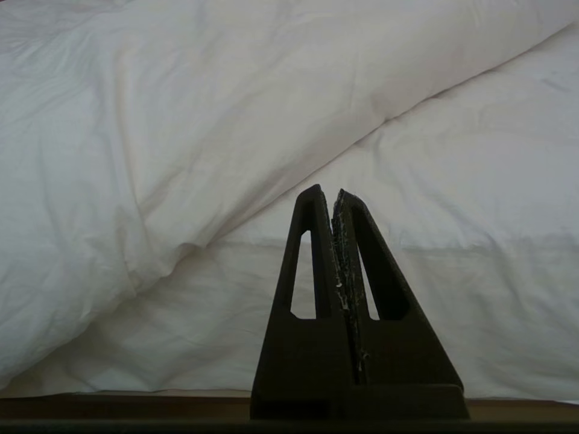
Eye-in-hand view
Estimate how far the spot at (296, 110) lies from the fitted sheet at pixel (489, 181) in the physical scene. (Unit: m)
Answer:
Approximately 0.199 metres.
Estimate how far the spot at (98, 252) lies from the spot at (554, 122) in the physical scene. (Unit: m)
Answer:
Approximately 0.525 metres.
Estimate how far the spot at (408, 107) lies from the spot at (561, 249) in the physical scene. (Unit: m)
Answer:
Approximately 0.232 metres.
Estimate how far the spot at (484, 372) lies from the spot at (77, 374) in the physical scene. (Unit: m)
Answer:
Approximately 0.465 metres.
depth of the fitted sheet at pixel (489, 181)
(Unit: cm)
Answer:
Depth: 37.1 centimetres.
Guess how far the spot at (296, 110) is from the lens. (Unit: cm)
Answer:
Roughly 35.8 centimetres.
